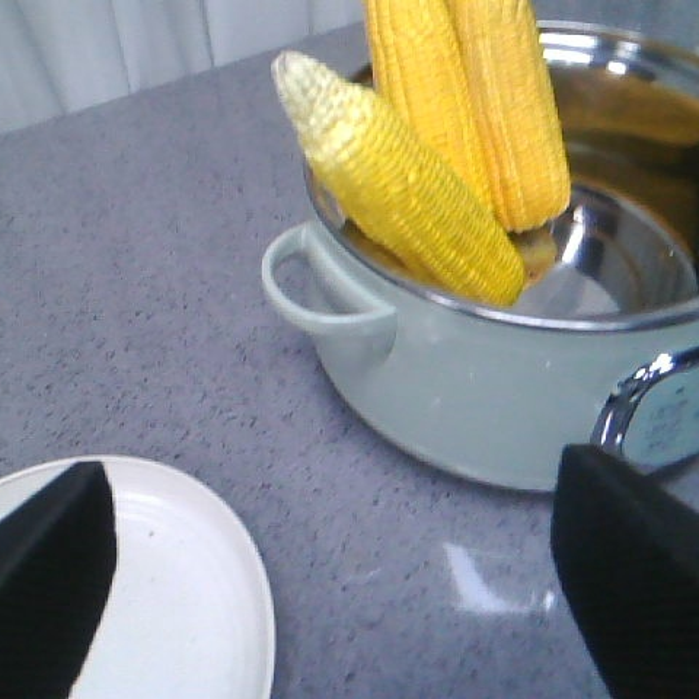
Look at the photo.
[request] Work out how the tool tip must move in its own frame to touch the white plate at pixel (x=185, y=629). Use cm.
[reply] 6.6 centimetres left, 18.0 centimetres down, 15.4 centimetres forward.
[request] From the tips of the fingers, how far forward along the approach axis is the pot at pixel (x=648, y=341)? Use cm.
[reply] 15.3 centimetres.
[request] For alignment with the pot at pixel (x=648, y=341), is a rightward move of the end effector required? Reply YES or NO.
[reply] YES.
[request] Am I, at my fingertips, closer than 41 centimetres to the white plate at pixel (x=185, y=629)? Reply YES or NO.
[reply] YES.
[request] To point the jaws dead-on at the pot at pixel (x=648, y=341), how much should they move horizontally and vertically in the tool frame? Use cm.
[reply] 12.2 centimetres right, 3.9 centimetres down.
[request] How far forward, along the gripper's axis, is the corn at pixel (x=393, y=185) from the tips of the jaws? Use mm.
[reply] 196 millimetres.
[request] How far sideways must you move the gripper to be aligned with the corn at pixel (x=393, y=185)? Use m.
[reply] 0.027 metres right.
